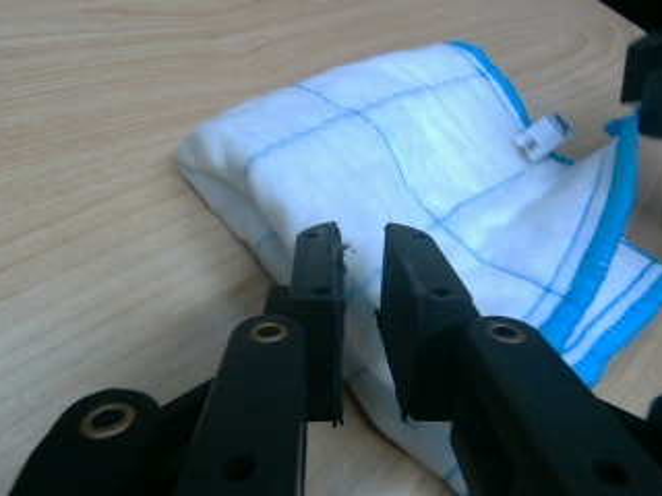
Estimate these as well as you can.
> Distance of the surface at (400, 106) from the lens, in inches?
About 6.3 inches
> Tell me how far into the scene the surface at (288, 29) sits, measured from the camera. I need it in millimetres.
About 224 millimetres
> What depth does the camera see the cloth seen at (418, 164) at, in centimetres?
About 15.1 centimetres
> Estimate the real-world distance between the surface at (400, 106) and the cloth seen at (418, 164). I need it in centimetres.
About 2.5 centimetres
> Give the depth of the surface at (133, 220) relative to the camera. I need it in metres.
About 0.136 metres
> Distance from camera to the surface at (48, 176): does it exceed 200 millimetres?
No
